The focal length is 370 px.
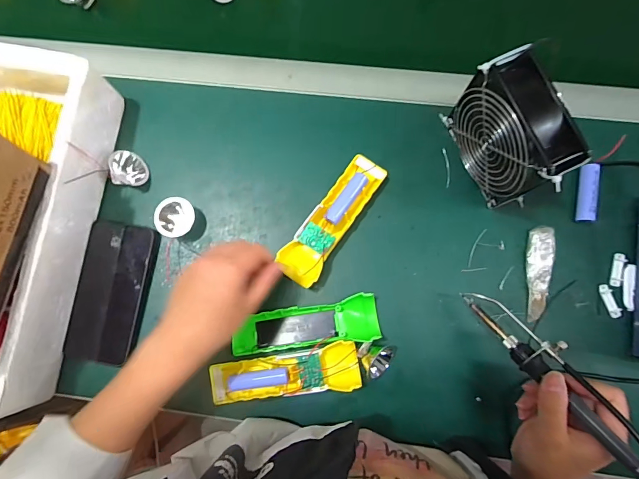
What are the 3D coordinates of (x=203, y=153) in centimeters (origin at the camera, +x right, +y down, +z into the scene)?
(-14.6, -10.7, 46.1)

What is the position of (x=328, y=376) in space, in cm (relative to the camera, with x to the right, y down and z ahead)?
(0.9, 15.2, 39.6)

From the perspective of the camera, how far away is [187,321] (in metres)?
0.310

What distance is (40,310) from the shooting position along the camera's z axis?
0.374 m

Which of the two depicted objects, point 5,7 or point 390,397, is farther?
point 5,7

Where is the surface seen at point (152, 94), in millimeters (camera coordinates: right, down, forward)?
(-212, -182, 467)

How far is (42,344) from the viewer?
38.2cm

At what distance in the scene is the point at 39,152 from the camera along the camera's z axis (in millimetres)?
418

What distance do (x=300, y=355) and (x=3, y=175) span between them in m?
0.318

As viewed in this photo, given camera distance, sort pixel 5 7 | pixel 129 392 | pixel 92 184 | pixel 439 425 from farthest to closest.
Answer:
1. pixel 5 7
2. pixel 92 184
3. pixel 439 425
4. pixel 129 392

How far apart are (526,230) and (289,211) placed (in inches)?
10.84

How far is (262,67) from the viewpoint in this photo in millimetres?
480

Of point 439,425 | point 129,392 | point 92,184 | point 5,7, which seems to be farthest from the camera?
point 5,7

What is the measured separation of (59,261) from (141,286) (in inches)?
3.43

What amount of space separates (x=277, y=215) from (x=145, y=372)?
0.742 feet

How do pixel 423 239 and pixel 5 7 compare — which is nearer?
pixel 423 239

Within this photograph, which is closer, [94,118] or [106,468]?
[106,468]

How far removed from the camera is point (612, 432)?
0.283 meters

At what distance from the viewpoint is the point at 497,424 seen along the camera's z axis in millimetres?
385

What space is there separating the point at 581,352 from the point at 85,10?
0.755 m

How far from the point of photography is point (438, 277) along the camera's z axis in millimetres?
422

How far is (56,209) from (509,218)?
0.498m

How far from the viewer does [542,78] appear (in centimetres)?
33.1
